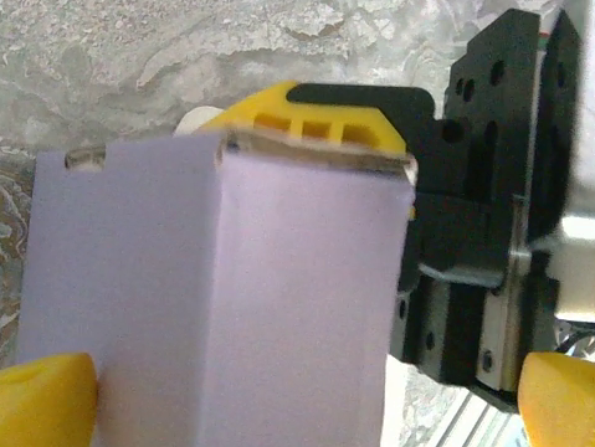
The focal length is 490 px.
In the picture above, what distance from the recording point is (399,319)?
16.5 centimetres

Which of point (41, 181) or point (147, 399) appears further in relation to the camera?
point (41, 181)

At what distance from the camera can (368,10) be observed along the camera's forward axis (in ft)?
0.869

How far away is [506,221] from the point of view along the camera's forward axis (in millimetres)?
118

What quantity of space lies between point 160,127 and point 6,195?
0.206ft

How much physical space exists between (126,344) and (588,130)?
3.12 inches

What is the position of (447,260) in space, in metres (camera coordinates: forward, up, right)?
(0.118, -0.009, 0.036)

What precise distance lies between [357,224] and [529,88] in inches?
3.05

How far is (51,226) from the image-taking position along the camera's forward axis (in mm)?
145

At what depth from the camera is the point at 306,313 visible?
0.068 metres

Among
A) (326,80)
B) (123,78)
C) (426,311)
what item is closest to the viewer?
(426,311)

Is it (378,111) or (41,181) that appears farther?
(41,181)

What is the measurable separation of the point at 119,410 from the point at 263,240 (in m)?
0.046

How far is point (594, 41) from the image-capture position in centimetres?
6.0

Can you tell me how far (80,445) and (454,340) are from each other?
0.317 feet

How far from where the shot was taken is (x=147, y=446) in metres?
0.077

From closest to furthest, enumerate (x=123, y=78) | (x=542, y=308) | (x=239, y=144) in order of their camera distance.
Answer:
1. (x=239, y=144)
2. (x=542, y=308)
3. (x=123, y=78)

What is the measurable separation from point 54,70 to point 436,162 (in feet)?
0.461

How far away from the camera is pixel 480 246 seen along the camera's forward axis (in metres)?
0.118

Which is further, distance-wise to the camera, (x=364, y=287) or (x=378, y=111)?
(x=378, y=111)

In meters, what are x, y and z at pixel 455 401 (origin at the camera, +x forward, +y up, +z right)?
(0.363, -0.131, 0.116)

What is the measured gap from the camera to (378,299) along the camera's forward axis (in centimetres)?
7.2

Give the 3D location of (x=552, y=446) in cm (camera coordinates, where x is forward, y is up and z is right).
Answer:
(8.5, -3.8, 4.4)
